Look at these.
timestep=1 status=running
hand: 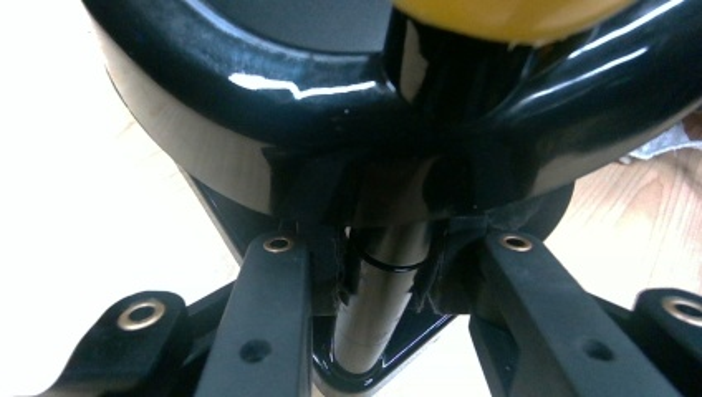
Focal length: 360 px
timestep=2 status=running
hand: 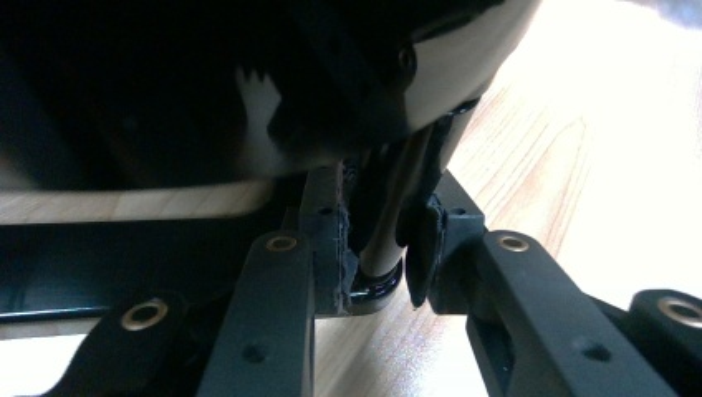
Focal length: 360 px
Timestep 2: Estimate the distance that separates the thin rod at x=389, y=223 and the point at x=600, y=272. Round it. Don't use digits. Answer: ten centimetres
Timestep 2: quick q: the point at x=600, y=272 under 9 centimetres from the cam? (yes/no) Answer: no
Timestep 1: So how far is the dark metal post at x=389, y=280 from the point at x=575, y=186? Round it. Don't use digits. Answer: sixteen centimetres
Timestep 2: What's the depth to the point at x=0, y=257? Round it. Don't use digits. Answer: nine centimetres
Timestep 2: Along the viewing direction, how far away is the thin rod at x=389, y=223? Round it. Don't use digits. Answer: eight centimetres
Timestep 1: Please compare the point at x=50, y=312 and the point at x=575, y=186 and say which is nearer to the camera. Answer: the point at x=50, y=312
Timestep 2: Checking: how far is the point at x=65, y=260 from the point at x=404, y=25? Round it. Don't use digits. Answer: ten centimetres
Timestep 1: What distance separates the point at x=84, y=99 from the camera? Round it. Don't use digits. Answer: twenty centimetres
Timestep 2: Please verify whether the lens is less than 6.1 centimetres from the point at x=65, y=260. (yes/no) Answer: no
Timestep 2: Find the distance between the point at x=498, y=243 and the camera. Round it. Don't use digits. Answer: eight centimetres
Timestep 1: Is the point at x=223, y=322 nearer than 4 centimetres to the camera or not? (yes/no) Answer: no
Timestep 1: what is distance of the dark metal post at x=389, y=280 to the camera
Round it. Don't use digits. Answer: nine centimetres
